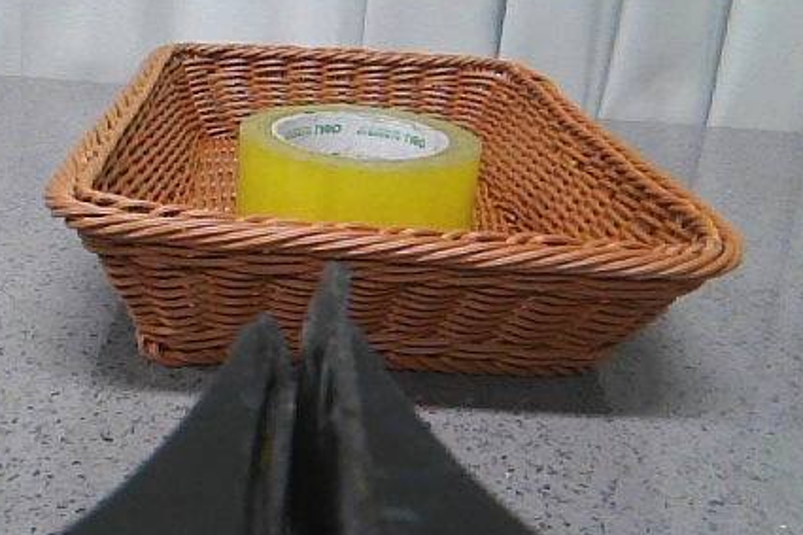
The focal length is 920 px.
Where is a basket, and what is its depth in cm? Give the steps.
Pixel: (422, 288)
Edges: (46, 200), (724, 220)
Span in the image = sqrt((724 - 46)^2 + (220 - 200)^2) = 678 px
Physical span ≈ 24.1 cm
Depth = focal length * physical span / span in the image = 920 * 24.1 / 678 = 32.7 cm
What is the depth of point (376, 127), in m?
0.460
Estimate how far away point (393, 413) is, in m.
0.093
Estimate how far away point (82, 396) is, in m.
0.318
